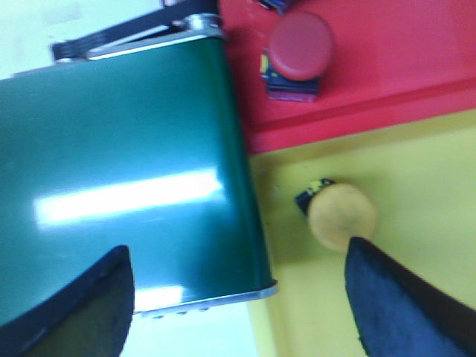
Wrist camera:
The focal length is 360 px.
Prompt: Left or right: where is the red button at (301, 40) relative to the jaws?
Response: Right

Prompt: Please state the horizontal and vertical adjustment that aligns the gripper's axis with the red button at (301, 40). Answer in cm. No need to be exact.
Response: 4 centimeters to the right, 7 centimeters up

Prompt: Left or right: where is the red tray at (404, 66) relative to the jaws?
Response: Right

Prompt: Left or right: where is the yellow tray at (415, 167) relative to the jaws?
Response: Right

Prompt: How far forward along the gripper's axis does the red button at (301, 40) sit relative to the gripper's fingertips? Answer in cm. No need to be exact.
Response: Approx. 12 centimeters

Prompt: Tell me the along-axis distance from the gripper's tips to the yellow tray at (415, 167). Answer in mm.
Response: Approx. 164 millimeters

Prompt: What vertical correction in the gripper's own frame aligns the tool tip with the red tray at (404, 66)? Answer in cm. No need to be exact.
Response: 5 centimeters up

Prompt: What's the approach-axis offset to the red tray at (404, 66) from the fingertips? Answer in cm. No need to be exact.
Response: Approx. 19 centimeters

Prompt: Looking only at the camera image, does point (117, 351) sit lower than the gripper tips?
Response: Yes

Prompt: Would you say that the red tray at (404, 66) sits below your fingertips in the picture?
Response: No

